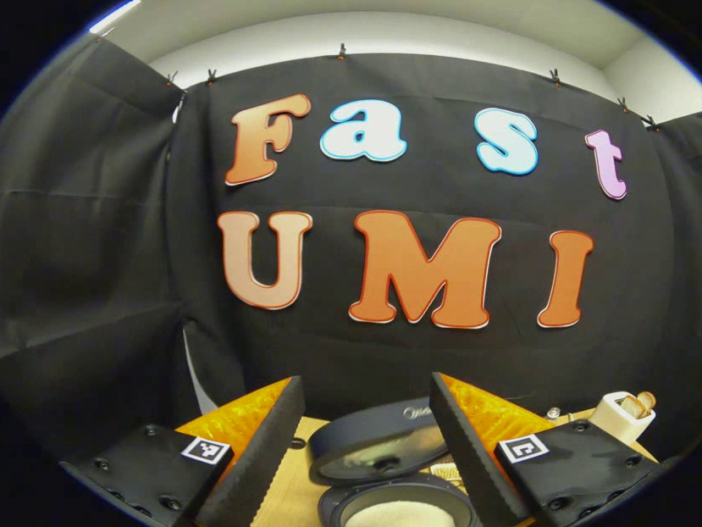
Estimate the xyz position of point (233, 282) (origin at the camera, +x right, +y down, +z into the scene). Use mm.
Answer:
(-363, 65, 778)

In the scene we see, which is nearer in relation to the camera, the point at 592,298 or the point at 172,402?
the point at 592,298

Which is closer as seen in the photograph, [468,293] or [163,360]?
[468,293]

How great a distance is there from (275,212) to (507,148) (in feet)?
2.19

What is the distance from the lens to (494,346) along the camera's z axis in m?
0.61

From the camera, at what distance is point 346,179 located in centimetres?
66.7

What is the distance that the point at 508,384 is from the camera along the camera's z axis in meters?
0.60

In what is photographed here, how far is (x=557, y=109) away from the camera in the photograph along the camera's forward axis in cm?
54.1

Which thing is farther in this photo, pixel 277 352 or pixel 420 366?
pixel 277 352

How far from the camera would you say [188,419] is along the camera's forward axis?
2.513ft

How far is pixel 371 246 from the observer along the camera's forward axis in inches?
25.72

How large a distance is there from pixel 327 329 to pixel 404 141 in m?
0.60

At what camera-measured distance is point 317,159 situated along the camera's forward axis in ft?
2.23

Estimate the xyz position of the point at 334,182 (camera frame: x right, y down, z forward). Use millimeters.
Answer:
(-43, -237, 673)

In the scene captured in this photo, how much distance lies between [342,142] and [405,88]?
28.3 cm

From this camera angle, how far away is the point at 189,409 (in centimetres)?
78.6

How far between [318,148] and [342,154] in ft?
0.24

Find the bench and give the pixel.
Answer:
(281, 515)
